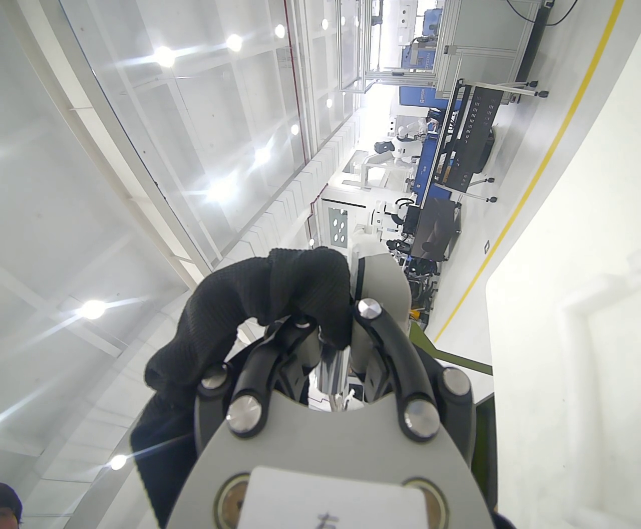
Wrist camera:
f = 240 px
| extra depth of the spot at (316, 11) over the black fabric sleeve at (271, 295) | 3.95 m |
| depth at the spot at (184, 268) | 3.43 m |
| the spot at (112, 435) z distance from camera | 3.07 m |
| the spot at (184, 268)–the black fabric sleeve at (271, 295) distance | 3.96 m |
| the spot at (596, 290) depth value | 0.26 m |
| the spot at (327, 310) depth from viewpoint | 0.09 m |
| distance camera to the spot at (99, 247) | 2.67 m |
